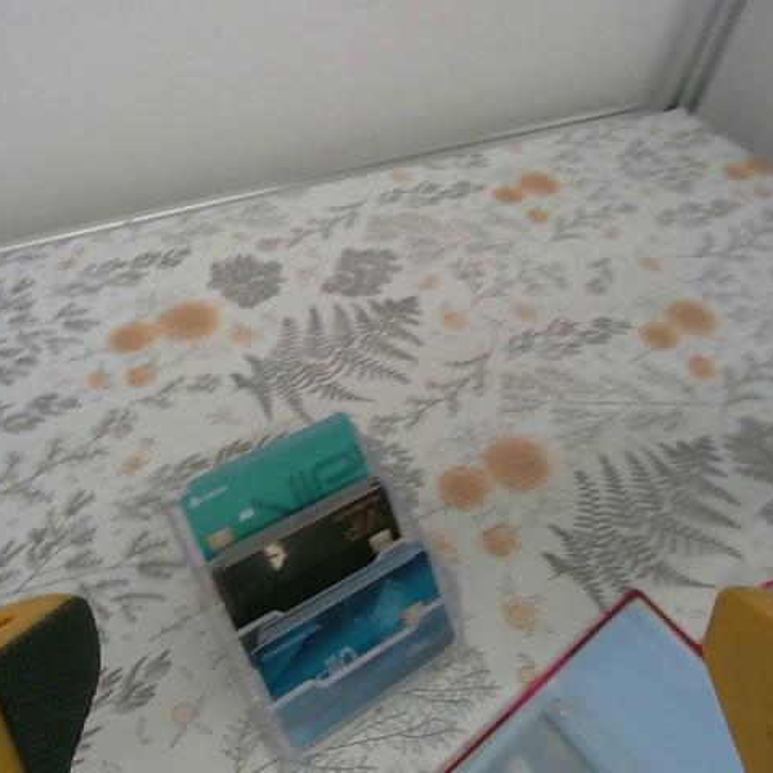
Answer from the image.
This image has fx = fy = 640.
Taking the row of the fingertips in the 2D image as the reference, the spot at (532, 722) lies below it.
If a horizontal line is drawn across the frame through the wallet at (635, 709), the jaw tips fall above it.
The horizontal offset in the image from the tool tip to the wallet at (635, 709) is 12cm to the right.
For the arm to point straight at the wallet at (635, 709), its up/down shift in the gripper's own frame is 20cm down.
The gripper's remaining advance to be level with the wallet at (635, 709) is 14cm.
